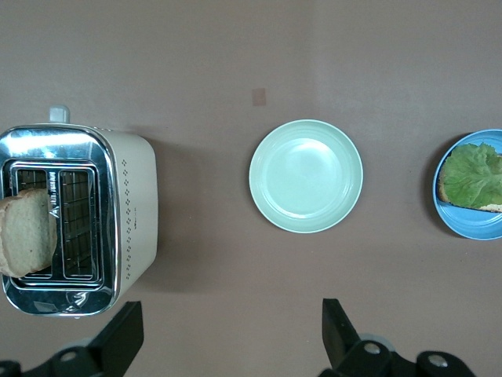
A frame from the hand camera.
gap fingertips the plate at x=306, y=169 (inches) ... 16.1
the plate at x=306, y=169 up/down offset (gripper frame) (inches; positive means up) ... 2.7
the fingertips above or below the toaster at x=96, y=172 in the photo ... below
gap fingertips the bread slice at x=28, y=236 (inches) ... 13.0
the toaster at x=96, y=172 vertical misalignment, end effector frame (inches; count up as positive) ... 2.7
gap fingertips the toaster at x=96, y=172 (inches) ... 11.4
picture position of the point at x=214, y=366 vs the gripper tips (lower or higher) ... lower
